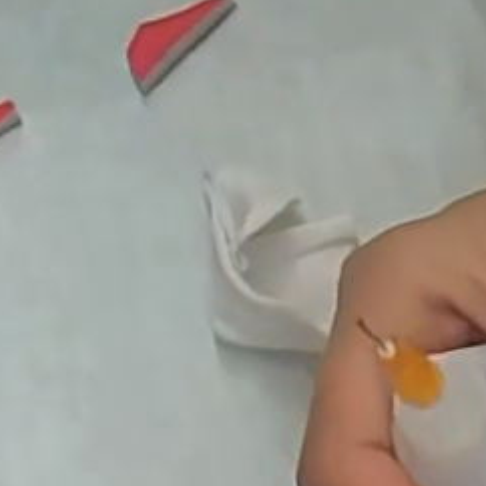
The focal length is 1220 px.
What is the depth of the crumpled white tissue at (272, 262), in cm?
29.3
